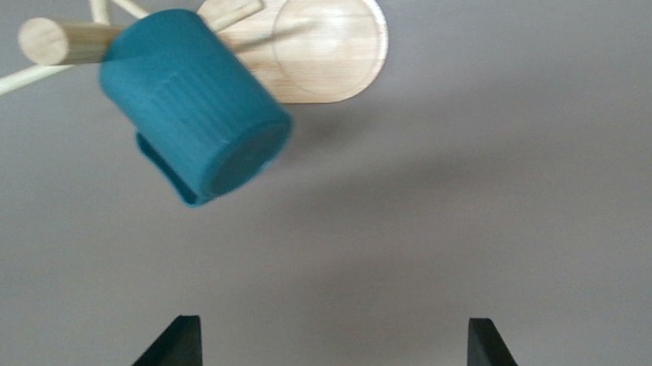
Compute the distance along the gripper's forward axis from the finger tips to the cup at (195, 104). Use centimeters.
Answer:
9.9
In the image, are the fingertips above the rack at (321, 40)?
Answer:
no
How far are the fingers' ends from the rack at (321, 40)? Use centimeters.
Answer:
38.9
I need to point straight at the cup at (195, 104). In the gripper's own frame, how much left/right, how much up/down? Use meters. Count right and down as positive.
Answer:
-0.086, -0.083
